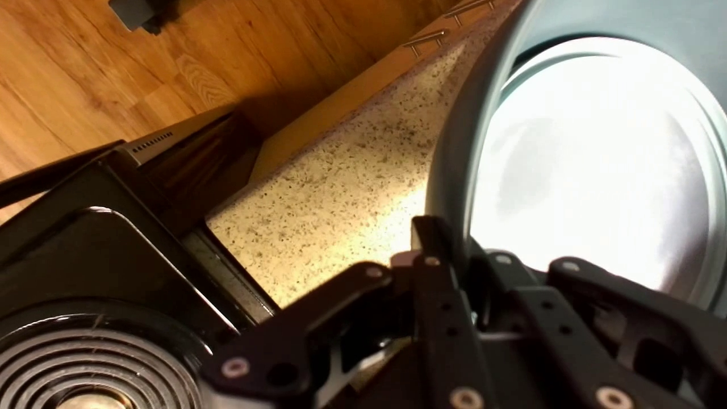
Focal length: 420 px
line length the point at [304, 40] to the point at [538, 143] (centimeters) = 104.6
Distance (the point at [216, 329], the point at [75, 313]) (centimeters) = 11.3
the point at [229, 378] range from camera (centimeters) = 8.2
